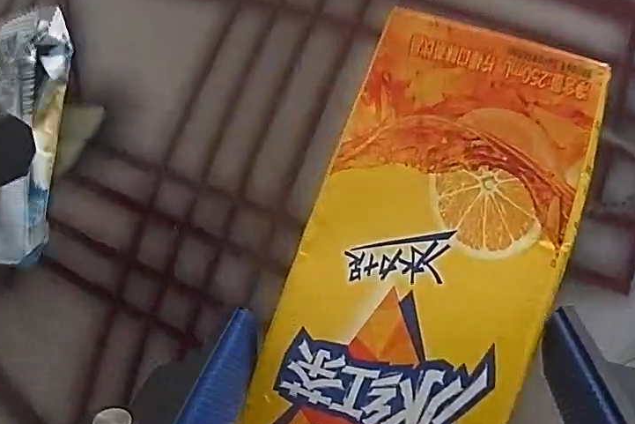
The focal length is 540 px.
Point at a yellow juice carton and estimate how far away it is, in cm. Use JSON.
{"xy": [438, 238], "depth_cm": 10.2}
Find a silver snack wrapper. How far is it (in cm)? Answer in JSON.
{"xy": [32, 55], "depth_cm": 14.8}
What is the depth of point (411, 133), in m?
0.108
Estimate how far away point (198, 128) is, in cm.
15.7
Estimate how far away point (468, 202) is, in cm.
10.3
